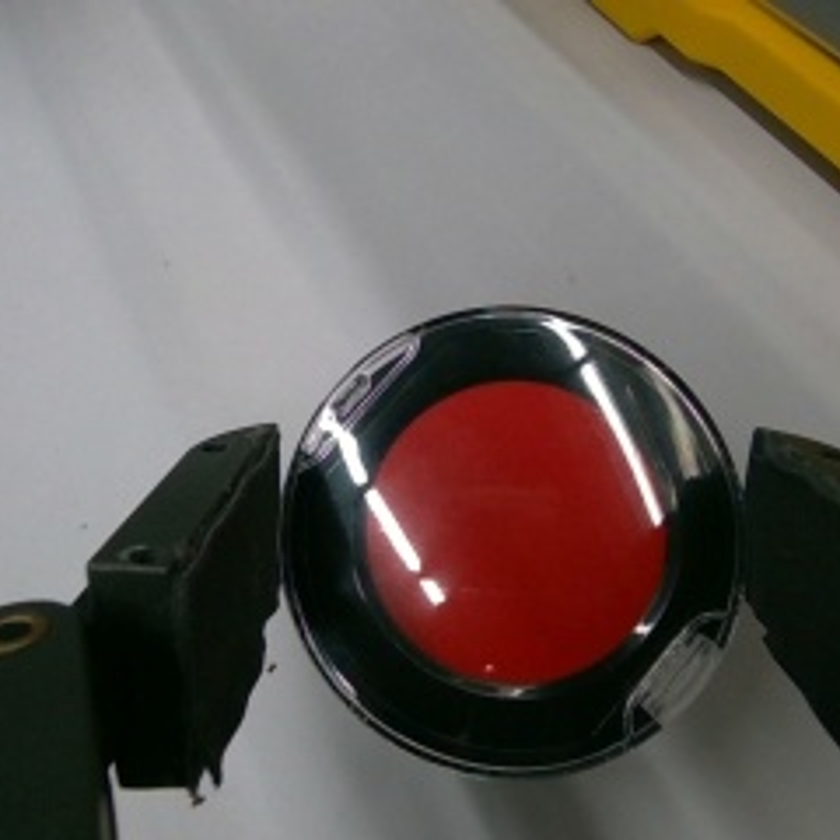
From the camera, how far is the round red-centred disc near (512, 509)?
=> Somewhere near 3.4 inches.
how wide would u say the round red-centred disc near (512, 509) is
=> Probably around 1.3 inches.
